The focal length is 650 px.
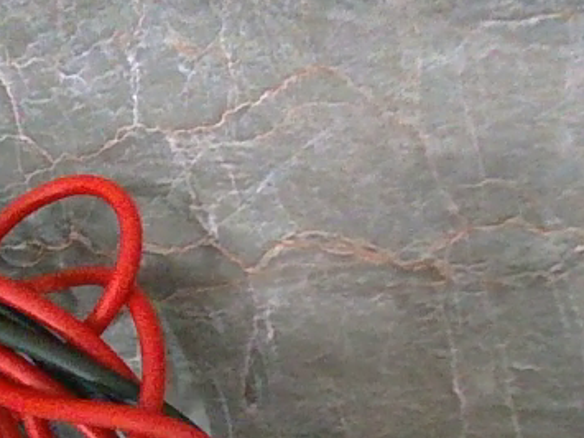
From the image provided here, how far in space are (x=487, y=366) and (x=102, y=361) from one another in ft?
0.19

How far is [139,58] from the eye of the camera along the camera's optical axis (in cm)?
11.0

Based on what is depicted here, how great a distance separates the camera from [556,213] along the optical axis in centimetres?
9.3

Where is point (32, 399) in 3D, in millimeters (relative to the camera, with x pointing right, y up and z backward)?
(-37, -25, -88)

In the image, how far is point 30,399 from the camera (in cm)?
8.8

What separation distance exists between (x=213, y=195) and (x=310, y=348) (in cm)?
3.0

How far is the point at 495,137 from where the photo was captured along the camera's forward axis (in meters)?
0.10

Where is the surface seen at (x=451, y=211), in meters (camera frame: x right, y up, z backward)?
(0.024, 0.001, -0.097)

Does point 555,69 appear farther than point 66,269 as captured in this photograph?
No

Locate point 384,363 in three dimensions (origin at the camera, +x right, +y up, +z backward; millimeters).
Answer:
(14, -23, -99)

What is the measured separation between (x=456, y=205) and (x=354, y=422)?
0.04 meters

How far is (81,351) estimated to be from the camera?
0.09 metres

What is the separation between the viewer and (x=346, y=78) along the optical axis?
0.10 meters

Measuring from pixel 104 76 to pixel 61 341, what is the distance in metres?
0.05

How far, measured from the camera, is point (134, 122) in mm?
110

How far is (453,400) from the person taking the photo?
0.10m

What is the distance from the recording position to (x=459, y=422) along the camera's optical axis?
0.10m

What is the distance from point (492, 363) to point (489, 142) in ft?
0.11

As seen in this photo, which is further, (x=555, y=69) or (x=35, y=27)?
(x=35, y=27)

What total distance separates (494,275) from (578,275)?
0.01 m
